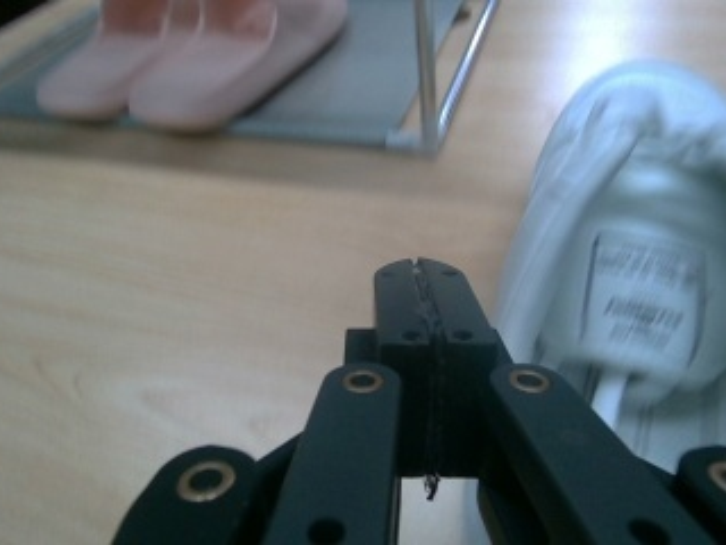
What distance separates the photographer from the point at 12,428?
0.234 metres

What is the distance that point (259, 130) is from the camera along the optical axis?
36.2 cm

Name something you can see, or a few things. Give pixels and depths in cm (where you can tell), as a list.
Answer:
- blurred sneaker (677, 282)
- slippers (200, 44): 40.9 cm

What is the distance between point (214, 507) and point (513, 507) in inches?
1.54

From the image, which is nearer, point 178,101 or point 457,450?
point 457,450

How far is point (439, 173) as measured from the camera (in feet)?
1.014

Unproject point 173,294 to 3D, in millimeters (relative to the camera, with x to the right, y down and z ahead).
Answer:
(-105, 12, 275)

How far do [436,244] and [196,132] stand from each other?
22.4 centimetres

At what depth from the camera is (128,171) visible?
0.364 m

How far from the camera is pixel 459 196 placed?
293 millimetres

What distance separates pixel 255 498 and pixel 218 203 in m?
0.288

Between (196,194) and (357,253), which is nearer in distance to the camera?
(357,253)

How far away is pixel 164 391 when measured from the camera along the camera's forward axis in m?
0.235

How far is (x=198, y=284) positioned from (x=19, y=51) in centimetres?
46.7

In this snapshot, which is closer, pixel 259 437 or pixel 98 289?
pixel 259 437

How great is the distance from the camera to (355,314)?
0.815 feet

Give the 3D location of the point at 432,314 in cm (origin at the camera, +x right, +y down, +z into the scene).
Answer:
(1.3, 0.8, 9.0)

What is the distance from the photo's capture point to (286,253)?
0.930 feet
